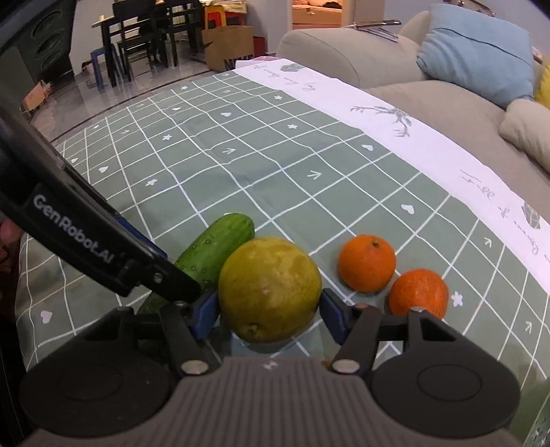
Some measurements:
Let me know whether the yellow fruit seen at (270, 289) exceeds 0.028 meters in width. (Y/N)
Y

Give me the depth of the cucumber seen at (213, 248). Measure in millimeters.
Approximately 158 millimeters

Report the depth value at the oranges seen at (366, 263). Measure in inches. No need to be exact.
Approximately 6 inches

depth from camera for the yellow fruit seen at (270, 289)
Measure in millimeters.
Approximately 112 millimeters

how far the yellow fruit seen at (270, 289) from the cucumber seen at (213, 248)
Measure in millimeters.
Approximately 60 millimeters

